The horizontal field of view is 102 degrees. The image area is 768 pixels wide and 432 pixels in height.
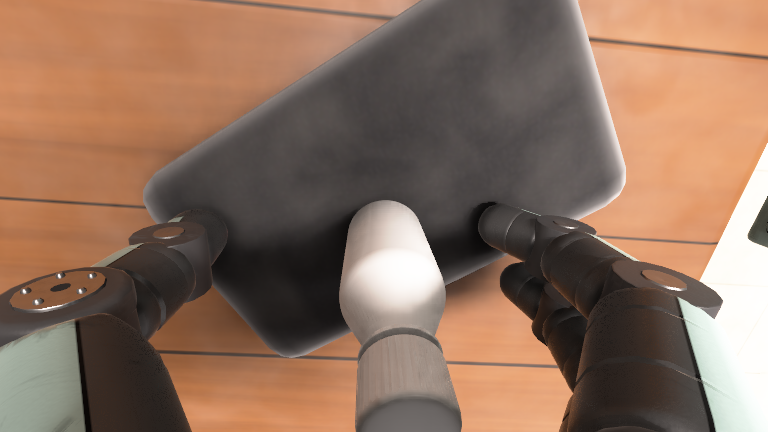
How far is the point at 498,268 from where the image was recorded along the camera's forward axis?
0.623 ft

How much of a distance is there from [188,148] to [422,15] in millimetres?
129

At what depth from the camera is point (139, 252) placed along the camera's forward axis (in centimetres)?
10.0

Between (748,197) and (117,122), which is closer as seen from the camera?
(117,122)

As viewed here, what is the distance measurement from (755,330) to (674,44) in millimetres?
1949

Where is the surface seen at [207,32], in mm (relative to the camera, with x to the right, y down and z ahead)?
(-80, -83, 142)

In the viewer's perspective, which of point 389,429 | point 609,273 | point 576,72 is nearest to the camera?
point 389,429

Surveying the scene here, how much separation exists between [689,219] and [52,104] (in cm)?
34.4

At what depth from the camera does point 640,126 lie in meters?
0.163

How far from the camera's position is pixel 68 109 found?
0.495ft

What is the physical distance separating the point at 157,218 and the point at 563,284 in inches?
7.00

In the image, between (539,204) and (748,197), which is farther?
(748,197)

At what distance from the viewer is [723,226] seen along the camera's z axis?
187 millimetres

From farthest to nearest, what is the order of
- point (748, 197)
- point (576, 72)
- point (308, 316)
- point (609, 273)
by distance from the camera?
point (748, 197) → point (308, 316) → point (576, 72) → point (609, 273)

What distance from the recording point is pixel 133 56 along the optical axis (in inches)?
5.68

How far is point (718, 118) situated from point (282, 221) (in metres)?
0.231

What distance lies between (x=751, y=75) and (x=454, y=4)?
16.0cm

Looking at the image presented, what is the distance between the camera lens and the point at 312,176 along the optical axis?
0.475 feet

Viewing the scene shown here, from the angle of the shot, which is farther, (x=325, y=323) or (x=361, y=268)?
(x=325, y=323)

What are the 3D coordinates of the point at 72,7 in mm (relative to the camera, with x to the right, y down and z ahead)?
(-137, -91, 137)

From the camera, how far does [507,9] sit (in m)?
0.124

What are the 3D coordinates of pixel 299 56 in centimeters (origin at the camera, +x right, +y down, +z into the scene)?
(-4.0, -7.5, 14.7)

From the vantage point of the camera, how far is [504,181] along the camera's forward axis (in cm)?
14.9
